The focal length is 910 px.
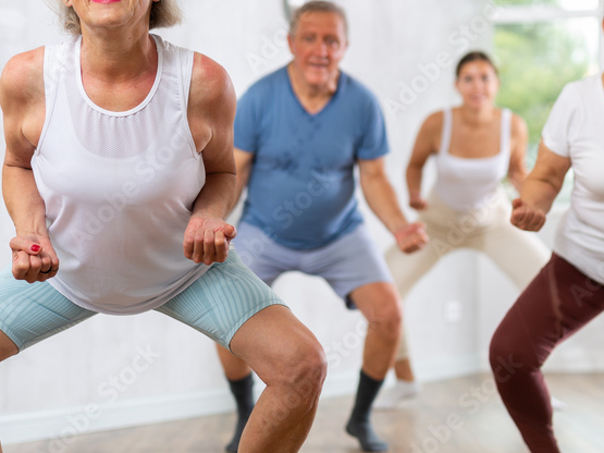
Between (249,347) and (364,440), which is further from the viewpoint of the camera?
(364,440)

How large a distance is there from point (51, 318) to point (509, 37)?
4.42 metres

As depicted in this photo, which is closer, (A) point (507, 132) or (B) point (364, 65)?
(A) point (507, 132)

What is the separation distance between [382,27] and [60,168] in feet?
10.9

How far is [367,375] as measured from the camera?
10.7 ft

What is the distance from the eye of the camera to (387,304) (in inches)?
120

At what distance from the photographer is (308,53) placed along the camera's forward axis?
298 centimetres

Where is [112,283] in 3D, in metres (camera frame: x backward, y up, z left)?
(-1.80, -0.11, 0.37)

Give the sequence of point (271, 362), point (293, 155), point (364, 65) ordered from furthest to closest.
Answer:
1. point (364, 65)
2. point (293, 155)
3. point (271, 362)

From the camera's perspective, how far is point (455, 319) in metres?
5.17

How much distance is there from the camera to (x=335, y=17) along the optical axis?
3.00m

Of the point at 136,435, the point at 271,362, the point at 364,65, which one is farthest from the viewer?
the point at 364,65

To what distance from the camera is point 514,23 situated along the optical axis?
5601 mm

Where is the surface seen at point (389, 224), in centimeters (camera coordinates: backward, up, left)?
(-296, 1, -28)

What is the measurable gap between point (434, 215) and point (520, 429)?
1.70 meters

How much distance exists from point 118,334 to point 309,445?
100 centimetres

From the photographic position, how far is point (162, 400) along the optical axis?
3.91 m

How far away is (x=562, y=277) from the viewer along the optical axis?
233cm

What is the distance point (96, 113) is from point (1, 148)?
1910mm

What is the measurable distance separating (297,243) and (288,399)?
1.36 meters

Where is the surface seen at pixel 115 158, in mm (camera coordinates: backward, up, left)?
(-1726, 126, 345)

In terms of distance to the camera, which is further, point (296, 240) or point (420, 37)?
point (420, 37)

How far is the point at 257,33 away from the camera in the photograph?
4.25m
